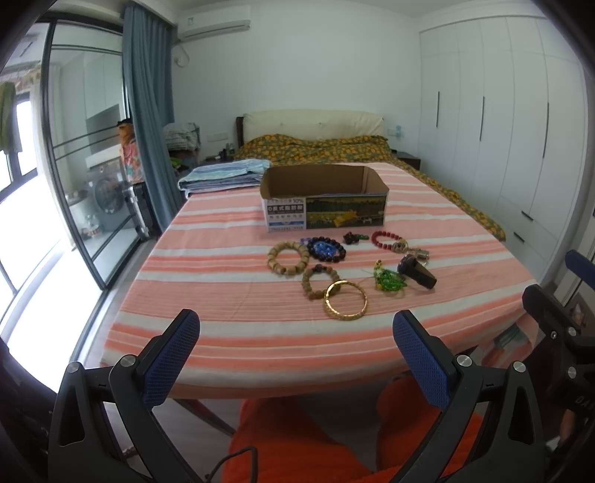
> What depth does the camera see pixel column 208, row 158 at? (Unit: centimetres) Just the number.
256
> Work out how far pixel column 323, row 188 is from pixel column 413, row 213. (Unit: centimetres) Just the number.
27
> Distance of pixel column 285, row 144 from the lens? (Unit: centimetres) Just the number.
222
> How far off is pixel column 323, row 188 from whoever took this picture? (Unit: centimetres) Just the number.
66
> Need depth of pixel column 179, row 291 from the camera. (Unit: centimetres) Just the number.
36
